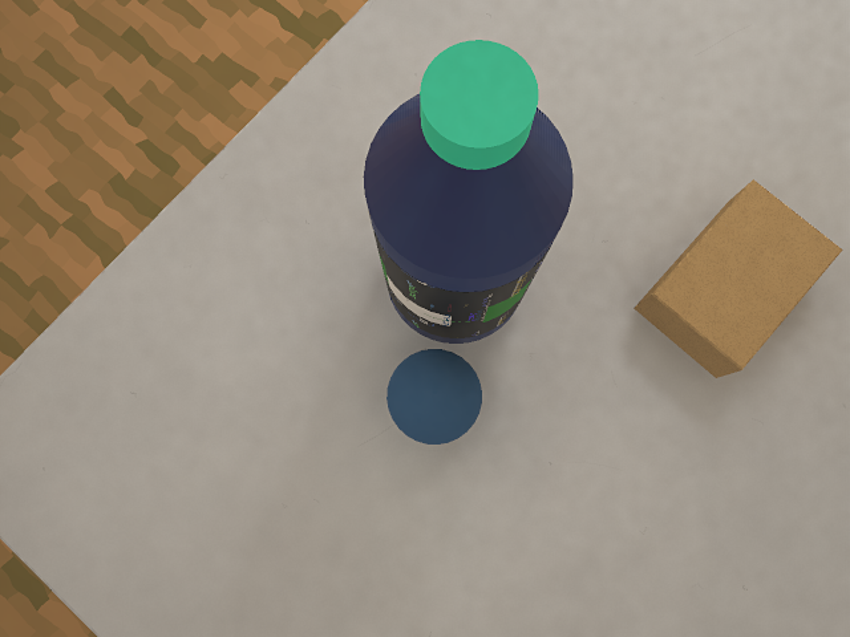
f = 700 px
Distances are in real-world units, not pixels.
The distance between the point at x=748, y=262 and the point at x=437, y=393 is 154 millimetres.
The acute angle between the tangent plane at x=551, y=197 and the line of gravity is 32 deg.
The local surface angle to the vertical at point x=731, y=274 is 90 deg.
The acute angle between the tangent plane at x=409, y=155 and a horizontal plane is 59 deg.
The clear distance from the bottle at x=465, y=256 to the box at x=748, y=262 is 54 millimetres.
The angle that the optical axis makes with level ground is 78 deg.
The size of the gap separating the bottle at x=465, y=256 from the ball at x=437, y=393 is 7 millimetres.
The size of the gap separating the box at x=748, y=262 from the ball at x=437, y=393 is 86 millimetres.
